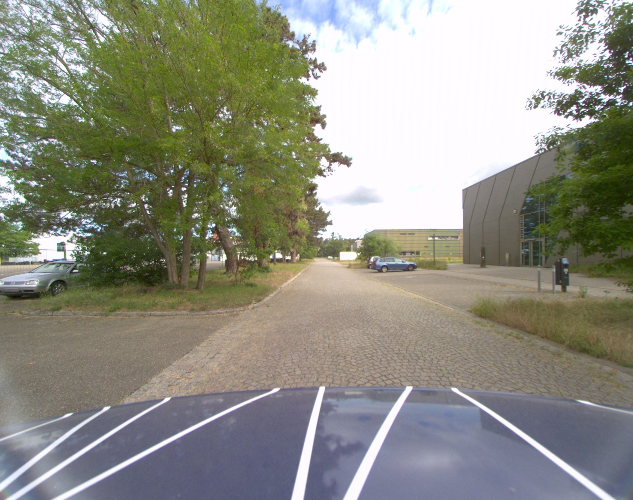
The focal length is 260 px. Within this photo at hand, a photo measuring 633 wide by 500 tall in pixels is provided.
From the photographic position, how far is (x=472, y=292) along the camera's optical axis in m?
11.3

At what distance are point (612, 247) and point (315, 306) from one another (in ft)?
23.0

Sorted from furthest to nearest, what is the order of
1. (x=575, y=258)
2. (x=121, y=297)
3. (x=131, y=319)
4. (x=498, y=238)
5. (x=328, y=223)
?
(x=328, y=223) > (x=498, y=238) > (x=121, y=297) > (x=131, y=319) > (x=575, y=258)

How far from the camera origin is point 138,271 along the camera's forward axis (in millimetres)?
10060

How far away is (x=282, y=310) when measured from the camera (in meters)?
8.34

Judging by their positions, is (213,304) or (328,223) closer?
(213,304)

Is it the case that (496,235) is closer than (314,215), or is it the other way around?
(496,235)

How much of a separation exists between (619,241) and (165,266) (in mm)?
14013

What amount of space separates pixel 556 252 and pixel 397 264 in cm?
1950

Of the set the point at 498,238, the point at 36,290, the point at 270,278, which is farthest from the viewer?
the point at 498,238

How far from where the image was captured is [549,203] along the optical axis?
488cm

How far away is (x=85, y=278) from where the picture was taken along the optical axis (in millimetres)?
9495

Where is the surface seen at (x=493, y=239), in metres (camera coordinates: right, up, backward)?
(19.58, 1.10, -27.96)

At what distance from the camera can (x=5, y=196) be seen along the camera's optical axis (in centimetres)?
771

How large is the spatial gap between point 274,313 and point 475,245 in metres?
31.6

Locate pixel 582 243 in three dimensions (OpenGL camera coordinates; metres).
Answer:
(5.75, 0.13, -5.43)

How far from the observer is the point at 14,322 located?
7198 millimetres

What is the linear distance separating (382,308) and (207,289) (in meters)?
8.26

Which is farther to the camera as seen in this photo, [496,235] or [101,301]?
[496,235]

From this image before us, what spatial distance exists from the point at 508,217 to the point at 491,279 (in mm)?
13798

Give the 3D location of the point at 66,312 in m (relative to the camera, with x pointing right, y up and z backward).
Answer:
(-7.20, -1.81, -7.56)

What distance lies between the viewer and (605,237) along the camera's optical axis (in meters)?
4.48

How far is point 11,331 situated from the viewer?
624 cm
